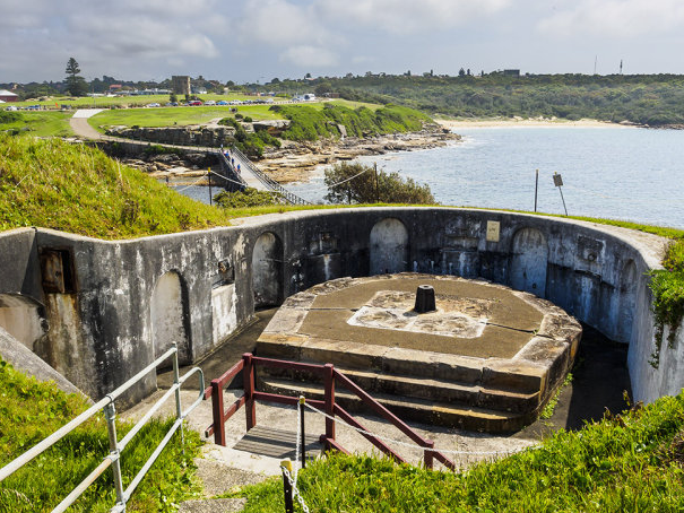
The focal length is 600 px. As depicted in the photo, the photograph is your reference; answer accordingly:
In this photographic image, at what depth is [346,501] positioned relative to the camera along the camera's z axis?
194 inches

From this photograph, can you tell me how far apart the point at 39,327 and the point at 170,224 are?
142 inches

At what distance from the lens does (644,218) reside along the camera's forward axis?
38881 mm

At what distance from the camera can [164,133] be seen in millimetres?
65673

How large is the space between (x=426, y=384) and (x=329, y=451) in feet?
13.8

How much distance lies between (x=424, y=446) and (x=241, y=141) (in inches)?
2557

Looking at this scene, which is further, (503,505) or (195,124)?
(195,124)

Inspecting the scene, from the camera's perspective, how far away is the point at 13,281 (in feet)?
34.5

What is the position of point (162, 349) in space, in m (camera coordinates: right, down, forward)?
(-4.00, 2.09, 13.45)

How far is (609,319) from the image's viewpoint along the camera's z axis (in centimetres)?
1556

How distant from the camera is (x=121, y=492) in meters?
4.27

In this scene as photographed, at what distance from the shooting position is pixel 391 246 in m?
19.8

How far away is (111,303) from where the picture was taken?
1148 cm

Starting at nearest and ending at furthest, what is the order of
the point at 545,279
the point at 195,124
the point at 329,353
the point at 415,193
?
the point at 329,353 → the point at 545,279 → the point at 415,193 → the point at 195,124

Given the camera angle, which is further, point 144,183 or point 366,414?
point 144,183

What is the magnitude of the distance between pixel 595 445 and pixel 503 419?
18.2 ft

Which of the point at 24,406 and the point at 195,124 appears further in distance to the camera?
the point at 195,124

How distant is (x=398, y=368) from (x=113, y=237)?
619 centimetres

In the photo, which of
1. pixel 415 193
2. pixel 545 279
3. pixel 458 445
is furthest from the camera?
pixel 415 193

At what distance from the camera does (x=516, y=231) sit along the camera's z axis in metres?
18.5

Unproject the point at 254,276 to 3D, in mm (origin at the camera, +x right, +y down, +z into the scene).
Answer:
(-2532, 591, 17592)

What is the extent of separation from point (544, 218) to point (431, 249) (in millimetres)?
3746

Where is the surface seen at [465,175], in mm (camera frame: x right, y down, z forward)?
(13603, -8871, 65293)
